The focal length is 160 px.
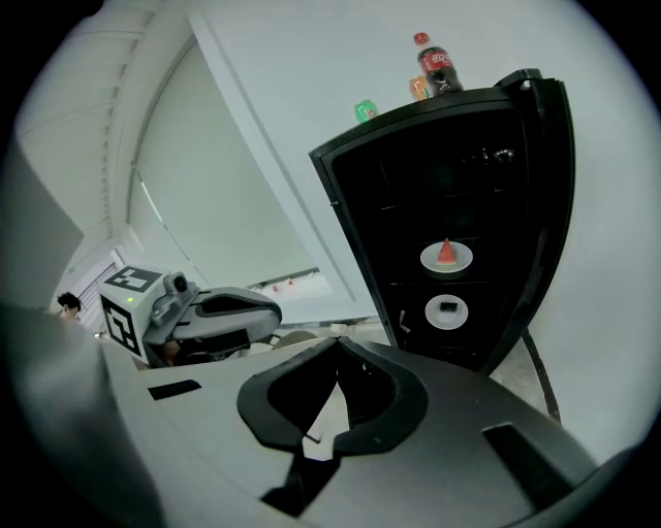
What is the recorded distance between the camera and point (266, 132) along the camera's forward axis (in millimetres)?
515

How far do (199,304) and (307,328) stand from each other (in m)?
1.284

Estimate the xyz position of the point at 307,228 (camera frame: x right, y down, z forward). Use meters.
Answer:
(-0.151, -0.172, 0.751)

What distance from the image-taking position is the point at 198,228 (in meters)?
1.099

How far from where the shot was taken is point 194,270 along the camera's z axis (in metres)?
1.500

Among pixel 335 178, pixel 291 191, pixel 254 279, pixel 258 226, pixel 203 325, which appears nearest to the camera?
pixel 203 325

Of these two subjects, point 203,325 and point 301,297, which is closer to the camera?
point 203,325

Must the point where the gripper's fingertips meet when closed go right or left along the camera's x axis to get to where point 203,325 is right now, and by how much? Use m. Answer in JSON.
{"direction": "left", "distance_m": 0.116}

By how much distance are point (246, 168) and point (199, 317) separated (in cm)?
95.9

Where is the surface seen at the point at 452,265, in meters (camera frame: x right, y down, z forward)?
(0.306, 0.006, 0.361)

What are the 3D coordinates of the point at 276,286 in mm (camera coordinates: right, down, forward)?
(-545, 204, 1321)

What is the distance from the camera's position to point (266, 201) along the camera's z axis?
2.820 ft

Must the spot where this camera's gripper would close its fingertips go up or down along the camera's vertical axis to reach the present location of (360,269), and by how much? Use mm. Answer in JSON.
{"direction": "up", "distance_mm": 37}

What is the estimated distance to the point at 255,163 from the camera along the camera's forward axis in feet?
2.386

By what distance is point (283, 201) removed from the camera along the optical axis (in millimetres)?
685

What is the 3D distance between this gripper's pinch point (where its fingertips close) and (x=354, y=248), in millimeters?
264

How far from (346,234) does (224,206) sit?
1.067 meters

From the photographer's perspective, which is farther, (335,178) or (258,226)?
(258,226)

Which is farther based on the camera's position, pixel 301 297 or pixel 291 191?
pixel 301 297

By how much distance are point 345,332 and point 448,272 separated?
958 millimetres

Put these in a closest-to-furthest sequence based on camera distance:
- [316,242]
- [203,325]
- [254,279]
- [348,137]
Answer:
[203,325] < [348,137] < [316,242] < [254,279]

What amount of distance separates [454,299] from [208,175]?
5.058 feet

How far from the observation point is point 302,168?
0.594 m

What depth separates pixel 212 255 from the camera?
4.145ft

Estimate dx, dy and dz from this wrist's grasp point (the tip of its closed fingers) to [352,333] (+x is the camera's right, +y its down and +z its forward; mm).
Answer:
(120, 483, 1018)

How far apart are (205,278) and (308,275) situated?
4.540 ft

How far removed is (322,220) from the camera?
71.8 centimetres
